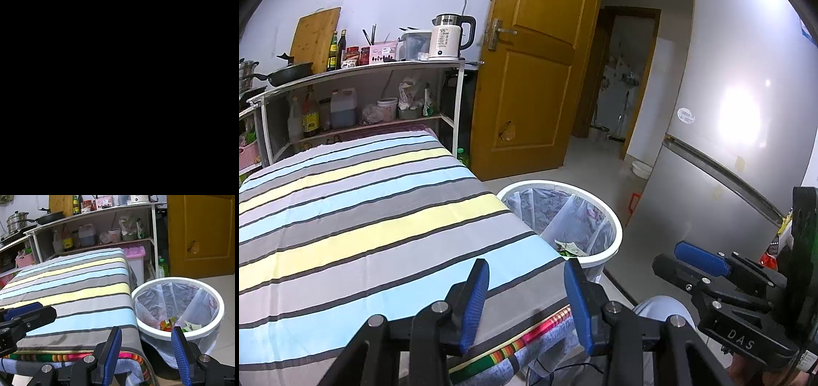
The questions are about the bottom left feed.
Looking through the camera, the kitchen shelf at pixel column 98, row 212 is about 100.7 centimeters away.
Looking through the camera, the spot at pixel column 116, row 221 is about 140.9 centimeters away.
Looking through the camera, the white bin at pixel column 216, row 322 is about 24.2 centimeters away.
